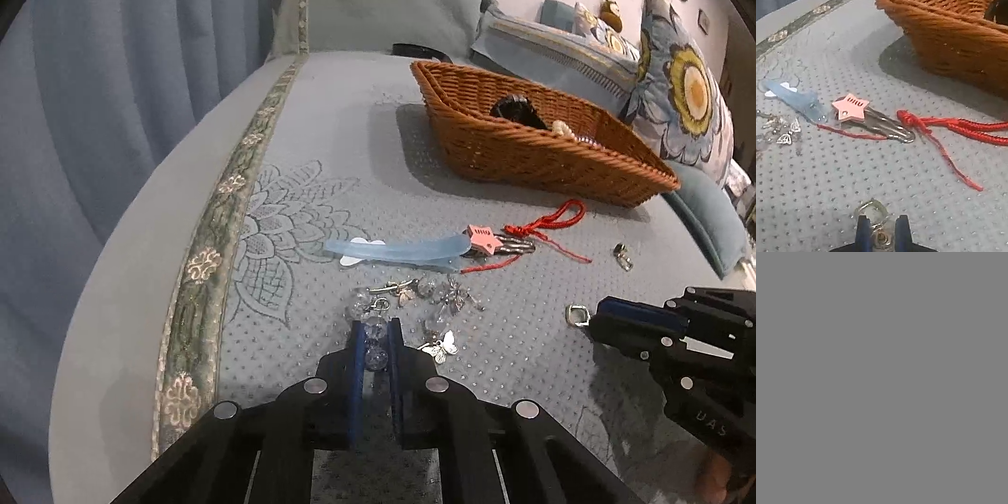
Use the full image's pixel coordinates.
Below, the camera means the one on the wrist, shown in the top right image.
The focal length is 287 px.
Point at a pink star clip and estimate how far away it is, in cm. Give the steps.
Pixel: (851, 107)
Edges: (834, 108), (867, 106)
Size in pixels = √((867 − 834)² + (108 − 106)²) = 33 px
True size ≈ 2.1 cm
Distance from the camera = focal length × true size / size in pixels = 287 × 2.1 / 33 = 18.3 cm
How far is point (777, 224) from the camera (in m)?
0.14
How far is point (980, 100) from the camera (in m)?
0.19
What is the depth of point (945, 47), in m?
0.18
